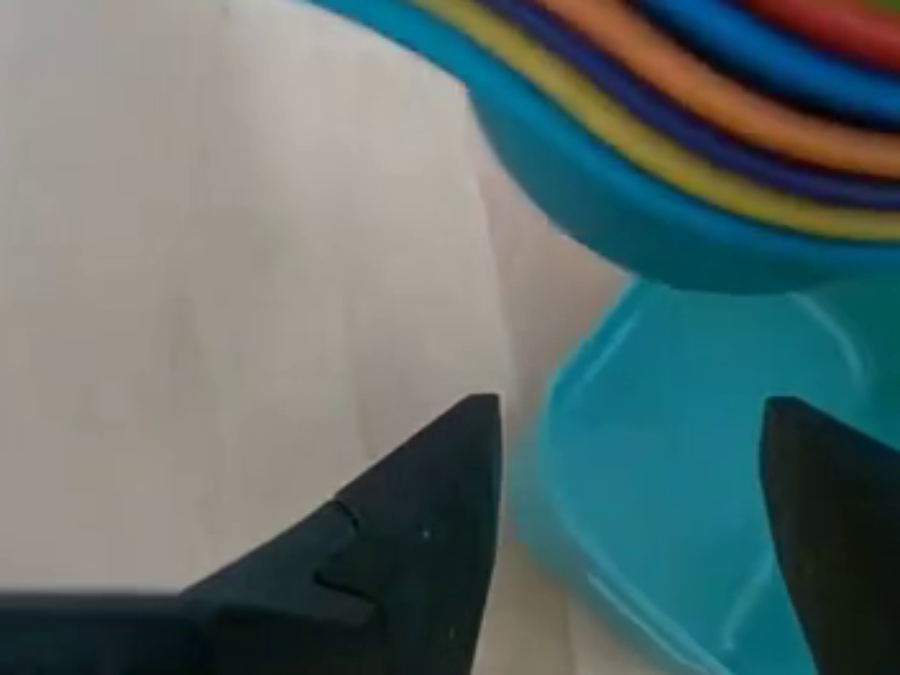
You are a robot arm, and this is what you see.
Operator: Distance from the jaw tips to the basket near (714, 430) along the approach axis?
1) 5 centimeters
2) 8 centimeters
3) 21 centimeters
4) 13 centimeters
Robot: 4
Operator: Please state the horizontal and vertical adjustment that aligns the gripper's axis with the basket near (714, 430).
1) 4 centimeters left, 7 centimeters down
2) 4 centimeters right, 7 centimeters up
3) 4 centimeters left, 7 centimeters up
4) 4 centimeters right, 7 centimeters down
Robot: 4
